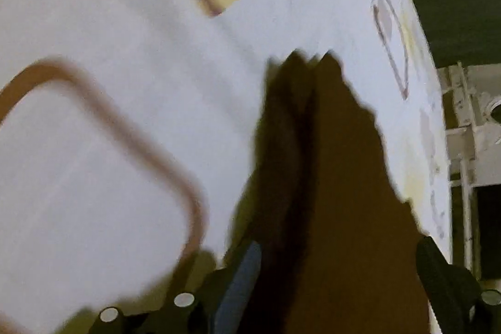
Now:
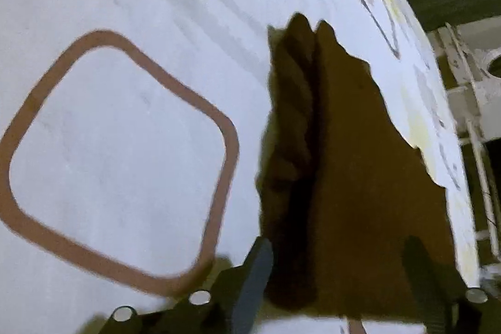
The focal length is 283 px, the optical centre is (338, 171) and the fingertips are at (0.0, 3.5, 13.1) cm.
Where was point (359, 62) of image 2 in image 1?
[365, 106]
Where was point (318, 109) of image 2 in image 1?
[307, 174]
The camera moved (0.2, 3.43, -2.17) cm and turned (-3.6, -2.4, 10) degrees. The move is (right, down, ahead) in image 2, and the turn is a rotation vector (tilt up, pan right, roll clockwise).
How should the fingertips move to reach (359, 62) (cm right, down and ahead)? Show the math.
Match in image 1: (365, 106)
Lens distortion: too large to triangulate
Depth by eye ≈ 28.2 cm
Right of the camera ≈ 2.2 cm
Down from the camera ≈ -11.5 cm
Offset = (right, down, depth) - fingertips = (2.2, -11.5, 28.2) - (0.0, 3.5, 13.1) = (2.2, -15.0, 15.1) cm
Would closing now pinch that exact spot? no
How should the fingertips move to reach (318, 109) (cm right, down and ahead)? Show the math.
Match in image 1: (307, 174)
Lens distortion: small
Corrected for the turn = (307, 174) rotated by (3.6, 2.4, -10) degrees = (318, 161)
Shift in y = 161 - 109 = 52 px
Pixels from centre = 161 - 171 = -10 px
Depth = (focal length × move down - pixels from centre × move ahead) / shift = (283 × 3.43 - (-10) × (-2.17)) / 52 = (970.69 - 21.7) / 52 = 948.99 / 52 = 18.2 cm
Right of the camera = (x - centre x) × depth / focal length = (318 - 338) × 18.2 / 283 = -1.3 cm
Down from the camera = (y - centre y) × depth / focal length = (109 - 171) × 18.2 / 283 = -4.0 cm
Offset = (right, down, depth) - fingertips = (-1.3, -4.0, 18.2) - (0.0, 3.5, 13.1) = (-1.3, -7.5, 5.1) cm
Would closing now pinch that exact spot? no
